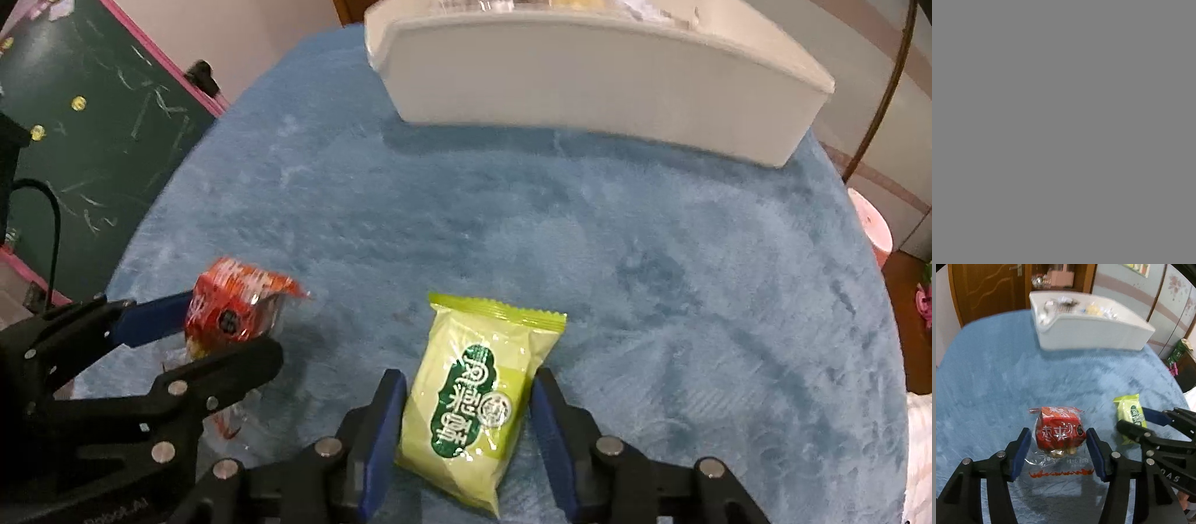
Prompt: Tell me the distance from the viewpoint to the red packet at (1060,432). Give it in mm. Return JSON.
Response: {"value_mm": 96}

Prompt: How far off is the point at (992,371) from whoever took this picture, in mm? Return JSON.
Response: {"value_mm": 193}

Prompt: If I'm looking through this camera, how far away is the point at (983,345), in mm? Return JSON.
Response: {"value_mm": 234}

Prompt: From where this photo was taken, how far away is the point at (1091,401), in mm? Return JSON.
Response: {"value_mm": 184}

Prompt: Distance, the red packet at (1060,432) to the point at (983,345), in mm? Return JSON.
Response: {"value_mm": 282}

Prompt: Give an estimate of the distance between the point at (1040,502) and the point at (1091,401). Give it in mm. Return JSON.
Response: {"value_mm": 157}

